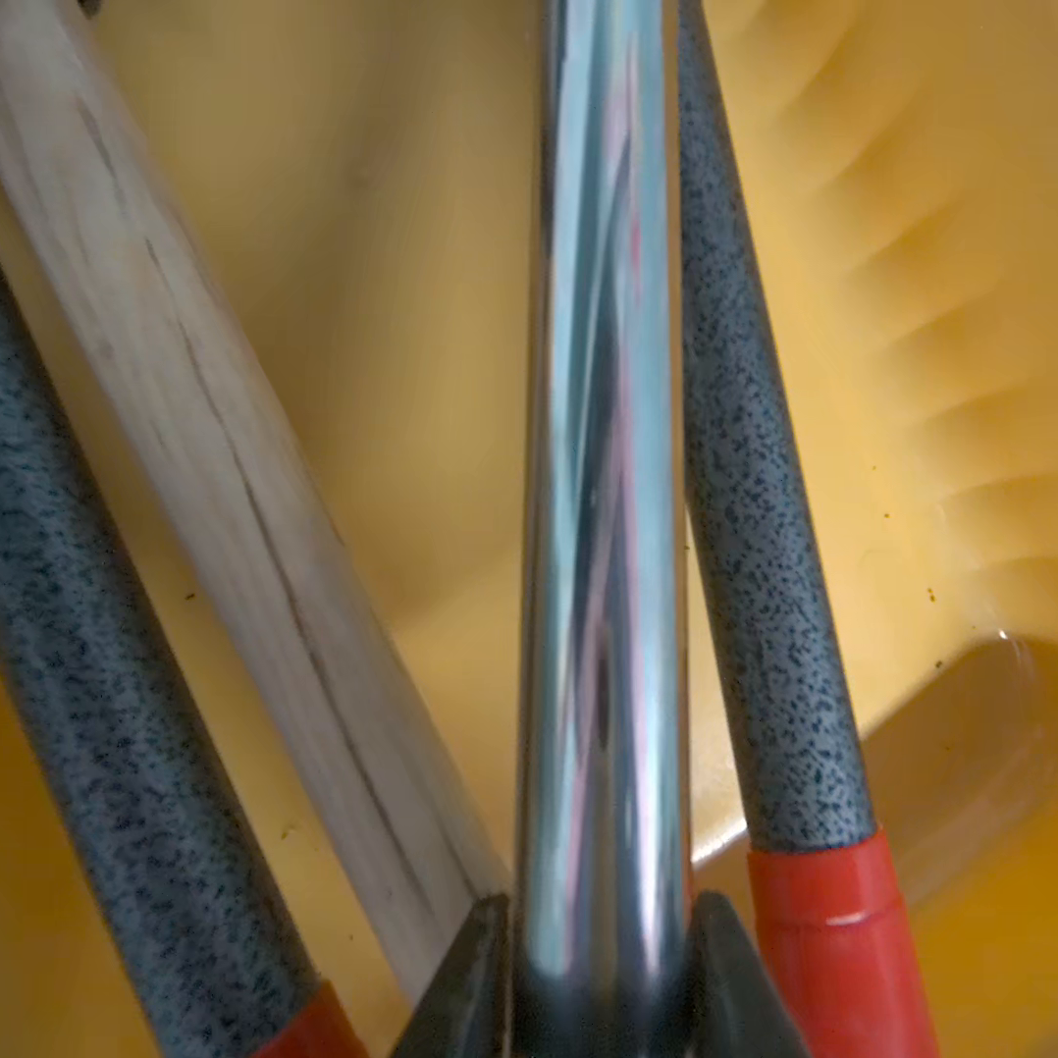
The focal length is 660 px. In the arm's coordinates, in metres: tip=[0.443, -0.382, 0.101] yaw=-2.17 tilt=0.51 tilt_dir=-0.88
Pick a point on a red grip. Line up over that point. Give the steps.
Red grip: pixel (833, 922)
Where the gripper would land: (594, 947)
Error right in the image ≈ 0.040 m
Error up in the image ≈ -0.002 m
Image right, in the arm's axes = (cos(yaw), sin(yaw)) = (cos(-2.17), sin(-2.17)) = (-0.564, -0.826)
Image up, in the arm's axes = (-sin(yaw), cos(yaw)) = (0.826, -0.564)
Move = error right × image right + error up × image up = 0.040 × (-0.564, -0.826) + (-0.002) × (0.826, -0.564) = (-0.024, -0.032) m
Target = tip + move = (0.443, -0.382) + (-0.024, -0.032) = (0.419, -0.414) m
Length of the move = √((-0.024)² + (-0.032)²) = 0.040 m
Lined up before moving (within 0.02 m)? 0.040 ≥ 0.02, so no
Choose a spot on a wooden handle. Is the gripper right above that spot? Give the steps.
Wooden handle: pixel (146, 308)
Where the gripper would land: (594, 947)
Error right in the image ≈ -0.075 m
Error up in the image ≈ 0.095 m
Image right, in the arm's axes = (cos(yaw), sin(yaw)) = (cos(-2.17), sin(-2.17)) = (-0.564, -0.826)
Image up, in the arm's axes = (-sin(yaw), cos(yaw)) = (0.826, -0.564)
Move = error right × image right + error up × image up = -0.075 × (-0.564, -0.826) + 0.095 × (0.826, -0.564) = (0.121, 0.008) m
Target = tip + move = (0.443, -0.382) + (0.121, 0.008) = (0.564, -0.374) m
Length of the move = √(0.121² + 0.008²) = 0.121 m
Lined up (within 0.02 m)? 0.121 ≥ 0.02, so no
